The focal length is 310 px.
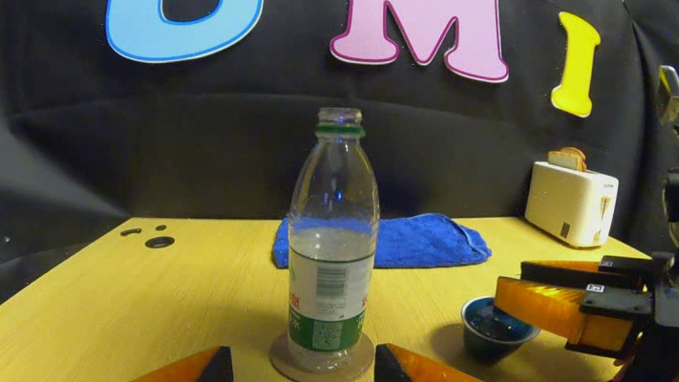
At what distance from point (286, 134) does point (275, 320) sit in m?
0.33

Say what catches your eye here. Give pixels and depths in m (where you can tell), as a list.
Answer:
- teacup [493, 329]: 0.235 m
- water bottle [333, 244]
- round coaster [320, 377]: 0.210 m

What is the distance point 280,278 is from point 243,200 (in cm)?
21.7

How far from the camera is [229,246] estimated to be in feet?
1.49

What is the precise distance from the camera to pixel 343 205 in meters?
0.18

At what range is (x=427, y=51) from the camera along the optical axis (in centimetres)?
46.3

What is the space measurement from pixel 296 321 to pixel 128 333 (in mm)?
193

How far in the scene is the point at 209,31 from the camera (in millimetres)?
389

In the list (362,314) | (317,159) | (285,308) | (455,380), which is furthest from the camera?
(285,308)

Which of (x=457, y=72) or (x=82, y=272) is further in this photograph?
(x=457, y=72)

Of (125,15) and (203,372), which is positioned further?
(125,15)

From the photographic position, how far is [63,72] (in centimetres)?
35.9

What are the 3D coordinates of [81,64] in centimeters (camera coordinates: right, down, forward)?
(-45.5, -28.3, 36.4)

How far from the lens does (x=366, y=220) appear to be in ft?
0.61

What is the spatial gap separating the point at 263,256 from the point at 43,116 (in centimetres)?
56.3

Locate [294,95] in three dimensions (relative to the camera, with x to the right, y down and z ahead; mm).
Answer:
(-68, -177, 467)

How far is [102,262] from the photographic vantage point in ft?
1.18

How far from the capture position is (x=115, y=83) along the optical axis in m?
0.40
